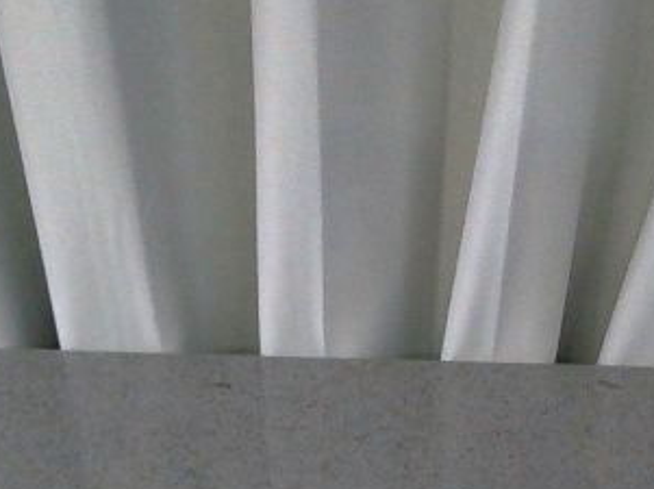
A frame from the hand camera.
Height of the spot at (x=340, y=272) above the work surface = 7.7 cm
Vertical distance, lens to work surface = 34.2 cm
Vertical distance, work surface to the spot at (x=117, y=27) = 24.0 cm
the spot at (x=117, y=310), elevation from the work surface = 4.1 cm
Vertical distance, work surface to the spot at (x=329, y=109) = 19.4 cm
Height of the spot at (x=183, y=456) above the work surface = 0.0 cm
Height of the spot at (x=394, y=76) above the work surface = 21.0 cm
